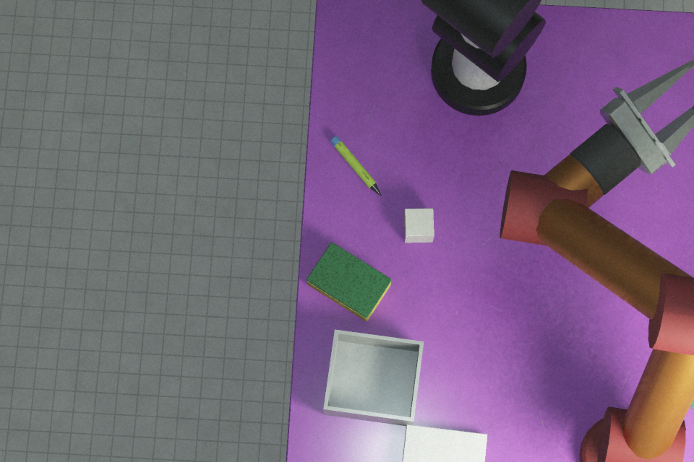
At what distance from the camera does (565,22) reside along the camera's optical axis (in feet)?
7.436

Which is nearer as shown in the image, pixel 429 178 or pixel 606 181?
pixel 606 181

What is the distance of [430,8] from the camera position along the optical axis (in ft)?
6.260

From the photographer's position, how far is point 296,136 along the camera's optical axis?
3124 mm

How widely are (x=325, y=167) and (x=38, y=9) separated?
1.221 m

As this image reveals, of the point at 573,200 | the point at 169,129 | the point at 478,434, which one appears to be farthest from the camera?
the point at 169,129

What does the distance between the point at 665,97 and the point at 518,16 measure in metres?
0.463

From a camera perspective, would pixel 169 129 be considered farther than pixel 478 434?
Yes

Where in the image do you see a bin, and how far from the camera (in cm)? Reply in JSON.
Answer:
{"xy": [373, 377], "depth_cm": 213.3}

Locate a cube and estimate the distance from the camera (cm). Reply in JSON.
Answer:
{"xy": [418, 225], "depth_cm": 214.8}

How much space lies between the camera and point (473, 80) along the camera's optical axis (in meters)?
2.171

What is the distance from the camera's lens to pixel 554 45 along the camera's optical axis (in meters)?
2.258

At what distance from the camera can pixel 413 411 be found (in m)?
2.062

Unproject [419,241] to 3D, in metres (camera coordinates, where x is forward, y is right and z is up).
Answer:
(2.177, 0.105, -0.015)

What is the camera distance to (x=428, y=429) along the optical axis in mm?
2093

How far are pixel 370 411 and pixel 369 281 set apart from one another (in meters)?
0.183

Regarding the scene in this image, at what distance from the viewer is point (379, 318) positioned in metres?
2.156

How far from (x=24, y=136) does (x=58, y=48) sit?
0.204m

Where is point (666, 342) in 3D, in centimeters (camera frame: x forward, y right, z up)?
(169.4, 35.7, -12.5)
